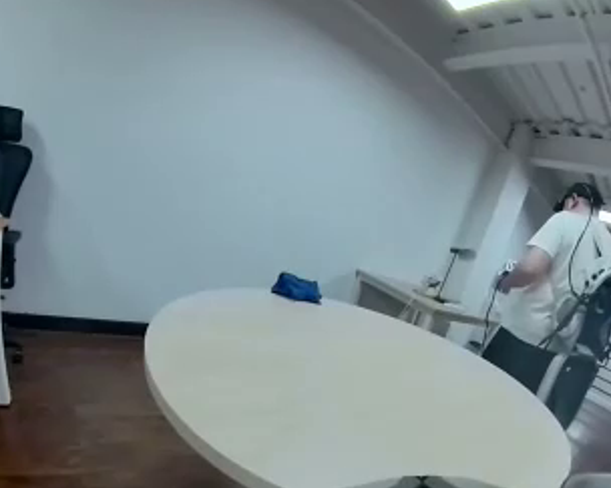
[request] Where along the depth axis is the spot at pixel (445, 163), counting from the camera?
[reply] 2.52m
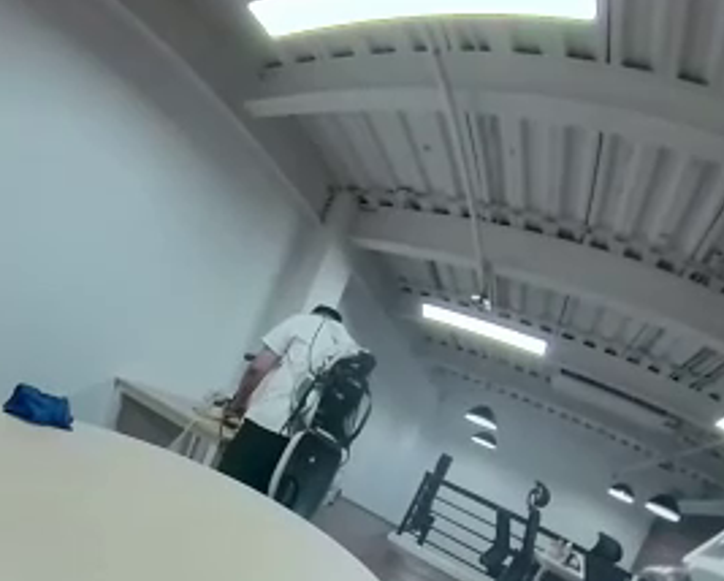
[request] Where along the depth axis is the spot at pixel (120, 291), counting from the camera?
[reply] 1.96m
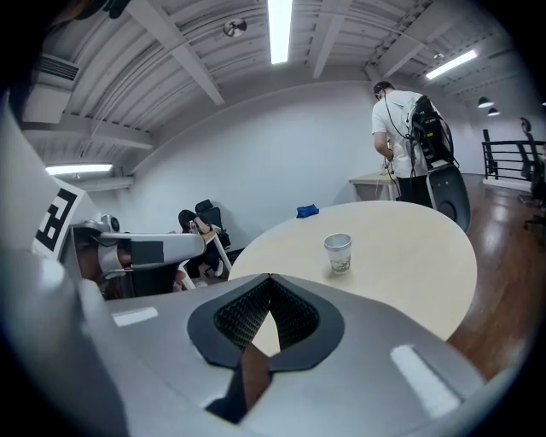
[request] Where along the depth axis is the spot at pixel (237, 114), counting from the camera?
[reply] 1.67m
